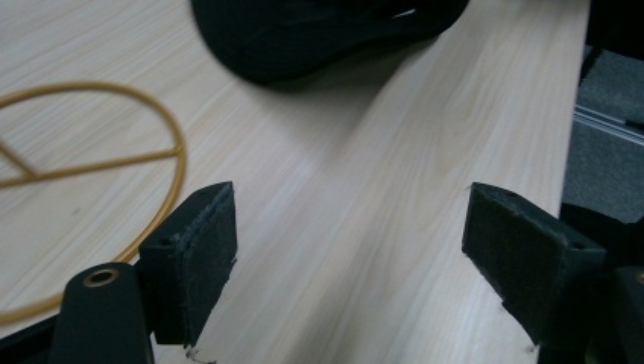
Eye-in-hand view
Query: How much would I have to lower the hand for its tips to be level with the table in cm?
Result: 6.3
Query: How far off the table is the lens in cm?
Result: 15.9
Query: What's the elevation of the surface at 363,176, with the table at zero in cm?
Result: 0.0
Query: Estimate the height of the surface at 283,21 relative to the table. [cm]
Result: 1.7
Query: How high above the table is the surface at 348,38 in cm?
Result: 2.4
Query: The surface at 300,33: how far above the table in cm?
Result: 1.7
